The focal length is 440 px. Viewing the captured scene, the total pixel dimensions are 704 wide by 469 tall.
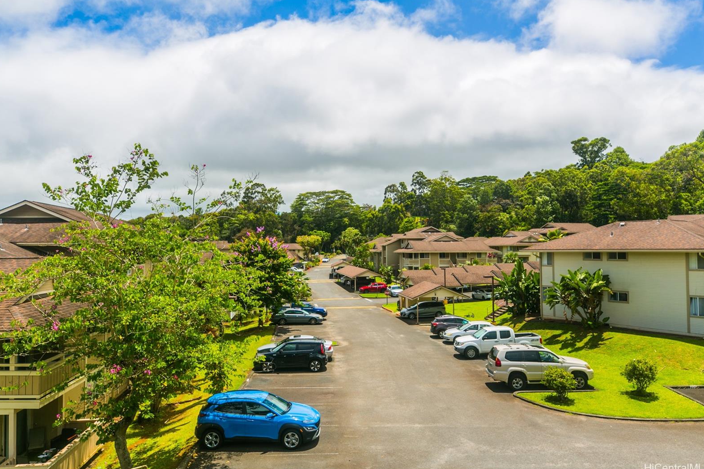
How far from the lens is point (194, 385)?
72.6ft

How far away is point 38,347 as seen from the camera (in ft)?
42.7

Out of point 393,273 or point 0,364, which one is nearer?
point 0,364

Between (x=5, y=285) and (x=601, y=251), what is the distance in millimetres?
31528

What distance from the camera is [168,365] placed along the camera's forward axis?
12322 millimetres

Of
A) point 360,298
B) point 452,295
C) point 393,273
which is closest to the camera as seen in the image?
point 452,295

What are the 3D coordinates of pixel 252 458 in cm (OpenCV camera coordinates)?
(-309, 697, 1384)

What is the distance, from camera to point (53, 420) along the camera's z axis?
58.4ft

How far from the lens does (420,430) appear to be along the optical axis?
1566cm

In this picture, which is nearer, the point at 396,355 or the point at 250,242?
the point at 396,355

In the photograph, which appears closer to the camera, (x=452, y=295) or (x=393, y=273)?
(x=452, y=295)

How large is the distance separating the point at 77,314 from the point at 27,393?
564 centimetres

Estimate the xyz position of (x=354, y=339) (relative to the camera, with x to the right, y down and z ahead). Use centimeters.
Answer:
(18, 777, 3285)

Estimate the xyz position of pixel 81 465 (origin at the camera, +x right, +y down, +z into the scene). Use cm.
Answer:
(-925, 791, 1524)

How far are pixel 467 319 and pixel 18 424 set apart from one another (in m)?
28.3

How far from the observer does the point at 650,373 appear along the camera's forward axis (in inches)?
726

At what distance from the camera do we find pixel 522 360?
66.6 ft

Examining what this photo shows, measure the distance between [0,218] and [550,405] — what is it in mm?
32287

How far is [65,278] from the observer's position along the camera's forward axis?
11548 millimetres

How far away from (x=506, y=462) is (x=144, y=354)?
10659 mm

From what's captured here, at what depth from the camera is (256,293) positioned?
114 ft

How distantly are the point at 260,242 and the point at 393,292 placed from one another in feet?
86.0

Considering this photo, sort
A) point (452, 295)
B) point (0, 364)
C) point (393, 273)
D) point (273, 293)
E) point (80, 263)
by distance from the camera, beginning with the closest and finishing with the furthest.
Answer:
point (80, 263) → point (0, 364) → point (273, 293) → point (452, 295) → point (393, 273)
